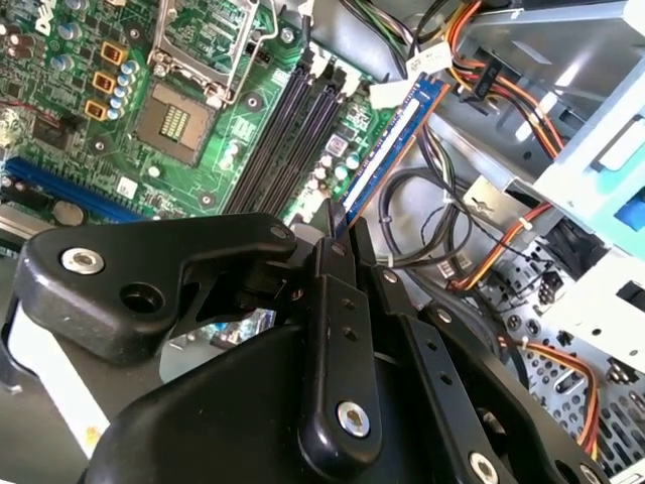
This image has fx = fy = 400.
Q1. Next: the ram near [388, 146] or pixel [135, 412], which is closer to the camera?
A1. pixel [135, 412]

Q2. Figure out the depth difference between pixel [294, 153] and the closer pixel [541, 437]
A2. approximately 176 mm

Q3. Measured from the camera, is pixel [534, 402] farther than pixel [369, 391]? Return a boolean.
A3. true

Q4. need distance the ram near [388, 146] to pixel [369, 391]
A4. approximately 101 mm

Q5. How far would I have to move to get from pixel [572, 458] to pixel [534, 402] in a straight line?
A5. approximately 14 mm

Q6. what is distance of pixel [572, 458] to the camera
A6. approximately 80 mm

